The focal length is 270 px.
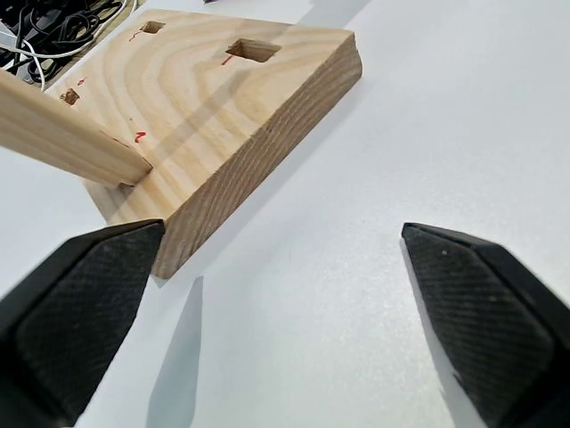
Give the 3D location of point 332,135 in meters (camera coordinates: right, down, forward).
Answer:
(0.025, -0.044, 0.138)

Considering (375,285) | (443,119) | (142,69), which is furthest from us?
(142,69)

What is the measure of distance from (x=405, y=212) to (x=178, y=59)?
15.4 centimetres

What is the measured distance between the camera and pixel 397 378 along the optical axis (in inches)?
3.21

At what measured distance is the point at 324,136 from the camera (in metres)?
0.140

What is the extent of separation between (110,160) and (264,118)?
0.236ft

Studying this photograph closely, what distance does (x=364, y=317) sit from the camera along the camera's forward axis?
9.3cm

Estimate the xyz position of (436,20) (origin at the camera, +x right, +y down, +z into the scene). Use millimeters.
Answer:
(88, -115, 154)

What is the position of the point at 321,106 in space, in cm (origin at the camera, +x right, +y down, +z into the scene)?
(2.0, -6.0, 14.3)

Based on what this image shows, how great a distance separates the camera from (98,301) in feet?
0.212

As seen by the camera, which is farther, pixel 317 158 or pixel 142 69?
pixel 142 69

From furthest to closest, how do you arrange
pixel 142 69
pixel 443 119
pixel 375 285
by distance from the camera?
pixel 142 69
pixel 443 119
pixel 375 285

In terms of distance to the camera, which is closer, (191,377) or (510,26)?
(191,377)

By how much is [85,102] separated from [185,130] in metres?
0.093

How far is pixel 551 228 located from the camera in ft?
0.286

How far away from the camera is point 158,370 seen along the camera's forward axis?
0.109m

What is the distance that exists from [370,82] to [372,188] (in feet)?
0.228

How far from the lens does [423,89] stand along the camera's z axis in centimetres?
13.3

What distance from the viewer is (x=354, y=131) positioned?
5.30 inches

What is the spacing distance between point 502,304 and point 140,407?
0.407 ft

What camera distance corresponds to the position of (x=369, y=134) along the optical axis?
131 millimetres

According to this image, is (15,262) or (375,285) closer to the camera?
(375,285)

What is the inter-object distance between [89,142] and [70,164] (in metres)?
0.012
